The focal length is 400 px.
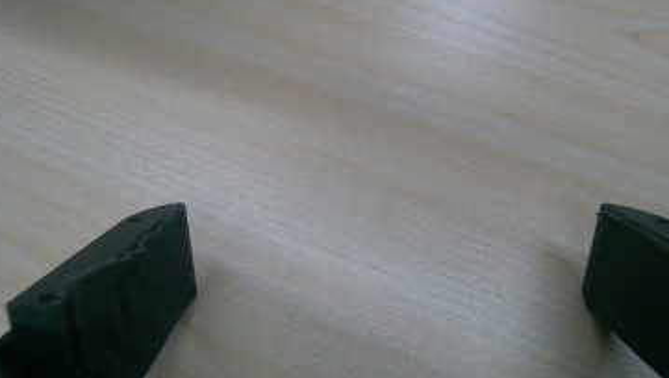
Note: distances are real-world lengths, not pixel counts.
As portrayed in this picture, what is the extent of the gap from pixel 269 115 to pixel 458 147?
0.193ft

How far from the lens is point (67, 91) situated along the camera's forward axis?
13.4 centimetres

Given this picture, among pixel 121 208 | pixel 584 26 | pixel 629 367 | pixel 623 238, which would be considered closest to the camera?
pixel 623 238

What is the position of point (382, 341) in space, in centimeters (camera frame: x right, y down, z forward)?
(1.2, 3.7, 9.6)

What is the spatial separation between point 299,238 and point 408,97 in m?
0.057

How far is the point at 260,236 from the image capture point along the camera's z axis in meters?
0.110

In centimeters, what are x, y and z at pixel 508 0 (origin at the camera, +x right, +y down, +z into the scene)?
(6.4, -6.9, 14.5)

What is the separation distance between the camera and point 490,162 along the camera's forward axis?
4.58 inches

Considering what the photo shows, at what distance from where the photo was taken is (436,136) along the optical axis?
12.1cm

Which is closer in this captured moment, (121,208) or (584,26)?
(121,208)

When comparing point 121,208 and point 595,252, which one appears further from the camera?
point 121,208

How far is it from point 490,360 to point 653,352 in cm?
3.5

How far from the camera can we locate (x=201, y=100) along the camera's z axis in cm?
13.0

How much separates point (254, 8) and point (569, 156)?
11.8 centimetres

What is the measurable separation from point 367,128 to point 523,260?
0.057 metres

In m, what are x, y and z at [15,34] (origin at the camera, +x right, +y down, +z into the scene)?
(-0.113, -0.055, 0.146)

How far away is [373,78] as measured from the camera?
0.131 metres

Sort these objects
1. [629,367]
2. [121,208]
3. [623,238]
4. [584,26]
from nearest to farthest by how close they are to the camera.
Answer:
[623,238] → [629,367] → [121,208] → [584,26]

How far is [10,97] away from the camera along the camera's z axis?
13.3 centimetres

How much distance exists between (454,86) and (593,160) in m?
0.047

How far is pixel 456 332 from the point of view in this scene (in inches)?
3.80

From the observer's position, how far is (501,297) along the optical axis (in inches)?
3.92
